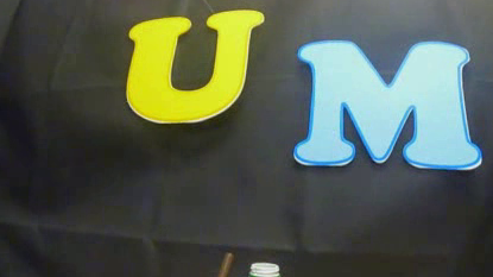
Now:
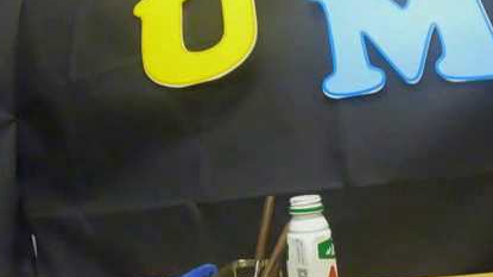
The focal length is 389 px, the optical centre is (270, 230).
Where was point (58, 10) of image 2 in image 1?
[56, 12]
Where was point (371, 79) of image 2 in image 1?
[341, 151]
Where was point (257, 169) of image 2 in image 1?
[216, 217]
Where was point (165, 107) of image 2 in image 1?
[139, 138]
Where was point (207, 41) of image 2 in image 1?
[194, 81]
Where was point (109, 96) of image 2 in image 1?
[86, 115]
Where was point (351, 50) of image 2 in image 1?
[328, 120]
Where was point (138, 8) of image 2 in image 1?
[134, 31]
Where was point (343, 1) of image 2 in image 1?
[333, 68]
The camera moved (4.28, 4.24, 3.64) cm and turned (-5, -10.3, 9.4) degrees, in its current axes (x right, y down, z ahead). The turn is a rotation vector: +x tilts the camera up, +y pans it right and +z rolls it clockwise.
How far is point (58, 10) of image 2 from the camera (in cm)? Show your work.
In image 1: (56, 12)
Lens distortion: too large to triangulate
Depth by eye ≈ 80.5 cm
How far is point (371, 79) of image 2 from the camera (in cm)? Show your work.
In image 1: (341, 151)
Lens distortion: too large to triangulate
Depth by eye ≈ 61.9 cm
